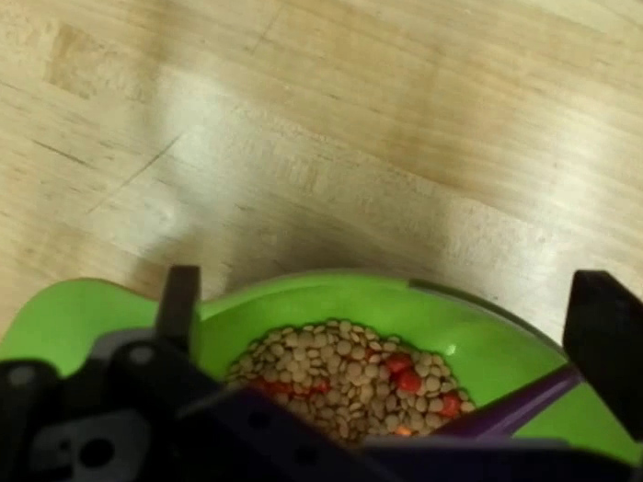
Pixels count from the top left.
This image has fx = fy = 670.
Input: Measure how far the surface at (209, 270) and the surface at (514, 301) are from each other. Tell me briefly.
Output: Somewhere around 5.1 inches.
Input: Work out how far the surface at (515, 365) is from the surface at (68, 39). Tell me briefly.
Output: About 8.9 inches, straight-line.
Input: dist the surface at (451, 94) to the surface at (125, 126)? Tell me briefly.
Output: Approximately 5.4 inches.
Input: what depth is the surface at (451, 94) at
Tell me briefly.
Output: It's 11.1 inches away.
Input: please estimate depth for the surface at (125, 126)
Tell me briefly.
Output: The surface at (125, 126) sits about 11.1 inches away.
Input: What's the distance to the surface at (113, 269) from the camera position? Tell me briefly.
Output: Estimated at 11.4 inches.
